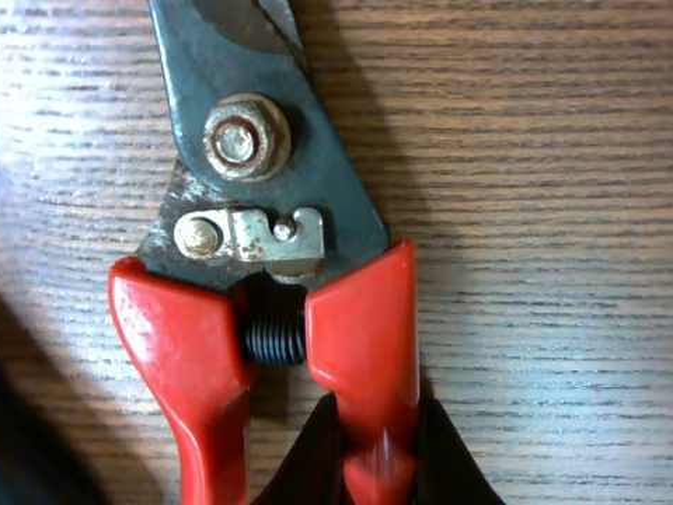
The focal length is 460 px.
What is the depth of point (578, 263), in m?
0.086
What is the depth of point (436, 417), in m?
0.080
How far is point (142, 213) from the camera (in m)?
0.082
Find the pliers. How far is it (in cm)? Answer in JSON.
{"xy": [264, 281], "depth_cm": 8.1}
